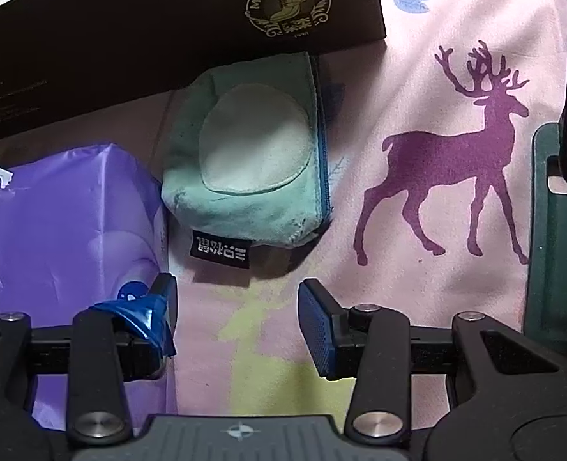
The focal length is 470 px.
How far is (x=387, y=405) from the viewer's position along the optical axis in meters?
0.07

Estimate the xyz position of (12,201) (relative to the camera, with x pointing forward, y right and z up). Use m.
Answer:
(0.183, -0.117, 0.010)

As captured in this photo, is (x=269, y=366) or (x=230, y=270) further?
(x=230, y=270)

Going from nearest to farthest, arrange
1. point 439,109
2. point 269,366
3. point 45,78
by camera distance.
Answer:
point 269,366 → point 439,109 → point 45,78

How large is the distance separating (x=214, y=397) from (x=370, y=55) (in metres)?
0.19

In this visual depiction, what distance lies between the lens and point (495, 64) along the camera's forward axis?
221 mm

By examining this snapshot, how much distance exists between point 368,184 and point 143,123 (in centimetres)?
14.5

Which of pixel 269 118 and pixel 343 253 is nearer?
pixel 343 253

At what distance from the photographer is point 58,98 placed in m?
0.27

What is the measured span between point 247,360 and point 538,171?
15.3 cm

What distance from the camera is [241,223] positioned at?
206 mm

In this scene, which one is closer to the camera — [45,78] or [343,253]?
[343,253]

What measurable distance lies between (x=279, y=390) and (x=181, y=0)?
0.18m

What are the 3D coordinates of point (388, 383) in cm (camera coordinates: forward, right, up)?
(7.2, 1.7, -2.4)

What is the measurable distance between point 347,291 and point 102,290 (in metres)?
0.10

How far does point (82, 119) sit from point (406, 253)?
0.732ft

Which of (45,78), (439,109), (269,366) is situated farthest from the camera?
(45,78)

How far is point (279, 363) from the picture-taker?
0.20m

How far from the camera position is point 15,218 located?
0.18 meters

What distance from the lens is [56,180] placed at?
18.9 cm

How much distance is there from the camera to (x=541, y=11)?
0.22m

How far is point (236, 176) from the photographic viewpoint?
22.3 centimetres

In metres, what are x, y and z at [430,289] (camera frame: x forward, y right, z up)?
(0.190, 0.060, -0.025)
